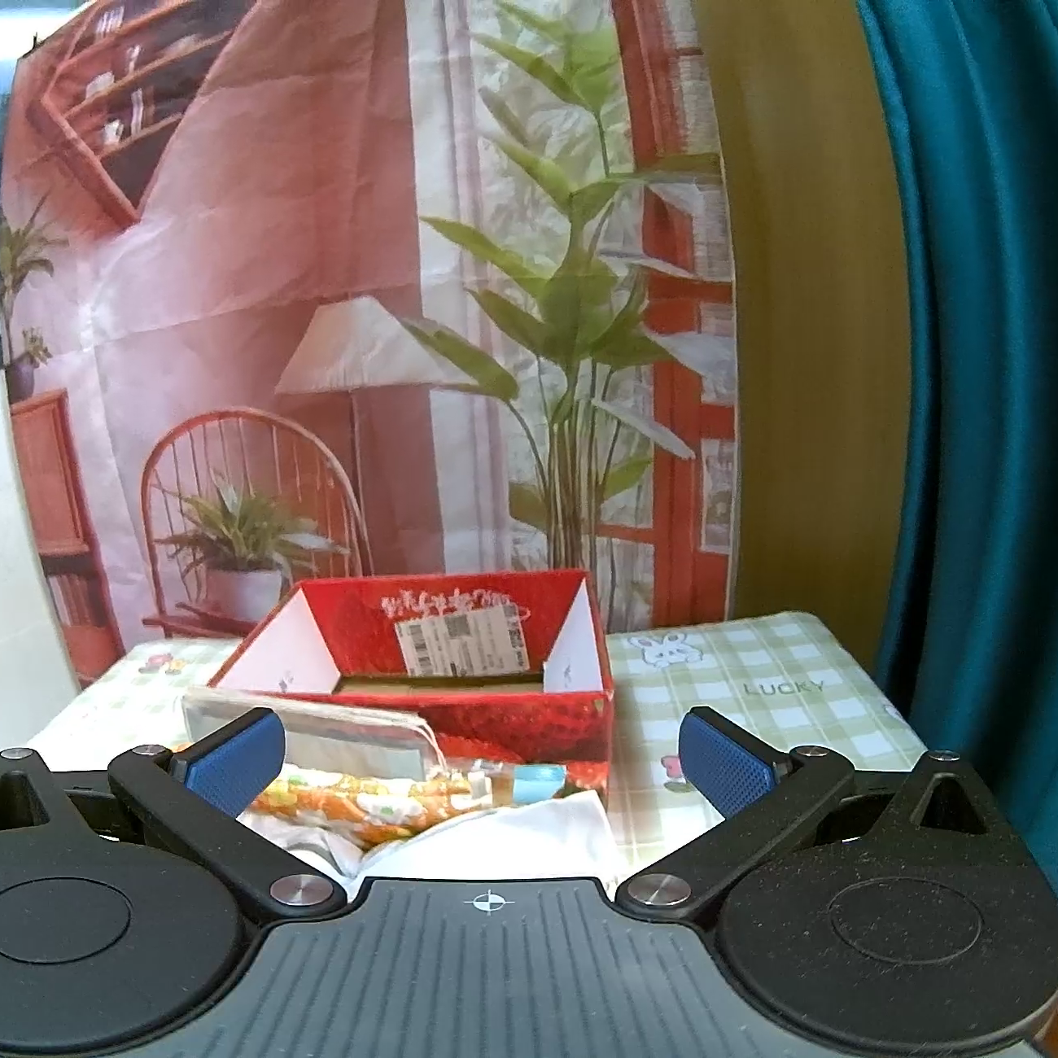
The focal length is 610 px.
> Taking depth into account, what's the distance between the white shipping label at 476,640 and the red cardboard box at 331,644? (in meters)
Roughly 0.164 meters
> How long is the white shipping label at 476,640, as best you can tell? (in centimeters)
Roughly 13.2 centimeters
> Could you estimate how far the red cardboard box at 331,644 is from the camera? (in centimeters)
Roughly 66.4 centimeters
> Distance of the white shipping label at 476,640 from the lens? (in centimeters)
Roughly 64.2 centimeters
